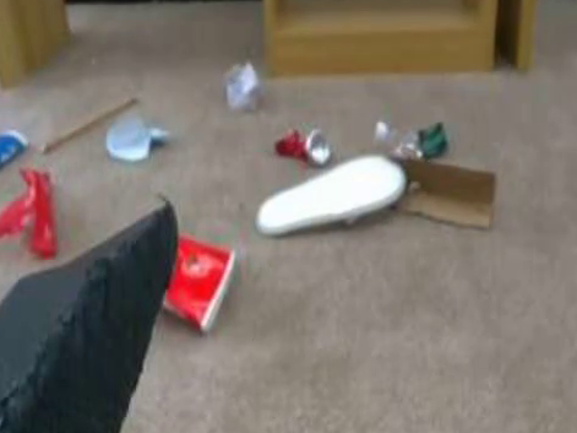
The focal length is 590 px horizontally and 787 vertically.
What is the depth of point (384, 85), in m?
1.455
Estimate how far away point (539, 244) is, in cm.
96.2
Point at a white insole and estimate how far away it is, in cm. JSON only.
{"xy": [360, 185], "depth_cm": 99.9}
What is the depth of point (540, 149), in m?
1.207
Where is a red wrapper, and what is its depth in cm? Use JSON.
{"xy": [201, 275], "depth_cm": 84.4}
